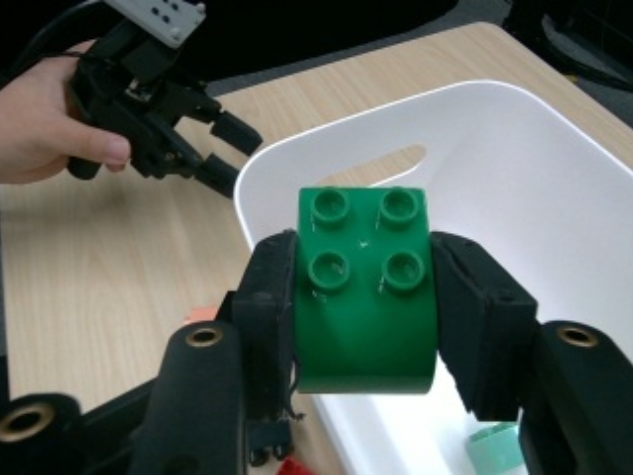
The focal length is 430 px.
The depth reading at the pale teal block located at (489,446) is 24.1 cm.
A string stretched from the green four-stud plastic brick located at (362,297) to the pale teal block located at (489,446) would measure 20.2 cm.
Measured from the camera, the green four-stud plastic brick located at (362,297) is 9.4 cm away.
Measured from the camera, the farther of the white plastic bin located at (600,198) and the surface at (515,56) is the surface at (515,56).
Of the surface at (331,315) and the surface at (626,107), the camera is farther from the surface at (626,107).
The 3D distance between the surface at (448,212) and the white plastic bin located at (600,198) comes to 11.6 cm.
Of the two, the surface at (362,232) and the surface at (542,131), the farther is the surface at (542,131).
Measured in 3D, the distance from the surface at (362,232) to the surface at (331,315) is 2.2 cm.
